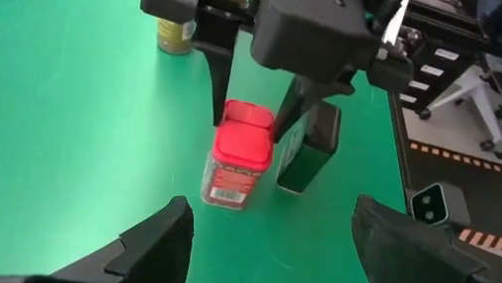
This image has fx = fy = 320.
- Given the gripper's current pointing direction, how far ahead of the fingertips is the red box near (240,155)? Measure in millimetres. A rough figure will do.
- 135 millimetres
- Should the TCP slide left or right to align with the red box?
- Left
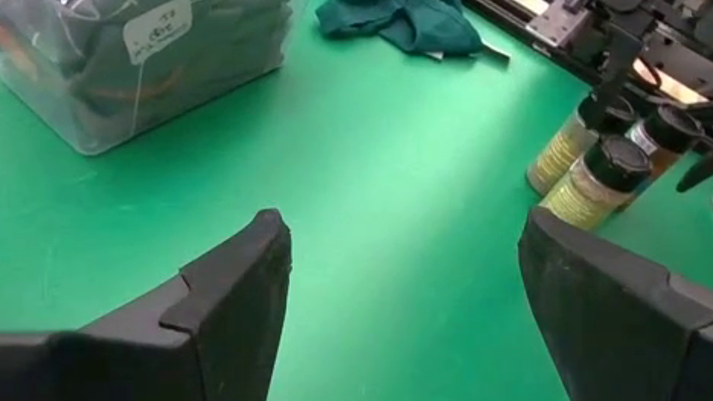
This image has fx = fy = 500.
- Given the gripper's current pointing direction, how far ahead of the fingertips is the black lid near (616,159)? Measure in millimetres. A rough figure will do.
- 232 millimetres
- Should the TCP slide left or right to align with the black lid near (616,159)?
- Right
